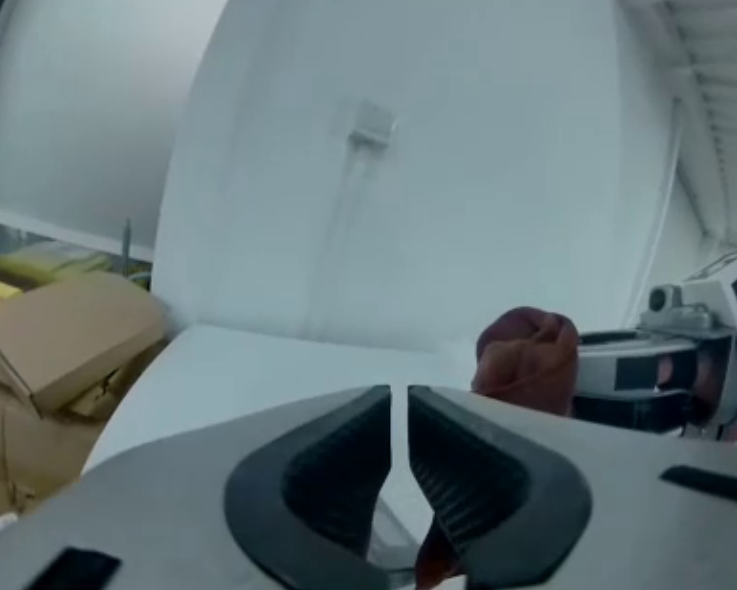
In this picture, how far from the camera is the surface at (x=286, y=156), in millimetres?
That's 527 mm.
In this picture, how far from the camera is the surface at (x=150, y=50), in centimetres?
That's 54.6 cm.
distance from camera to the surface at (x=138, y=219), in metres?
It's roughly 0.723 m from the lens.
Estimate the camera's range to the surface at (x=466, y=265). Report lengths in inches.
I'd estimate 31.3 in.
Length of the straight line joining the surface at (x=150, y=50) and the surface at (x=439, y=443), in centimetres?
Roughly 108.7 cm.
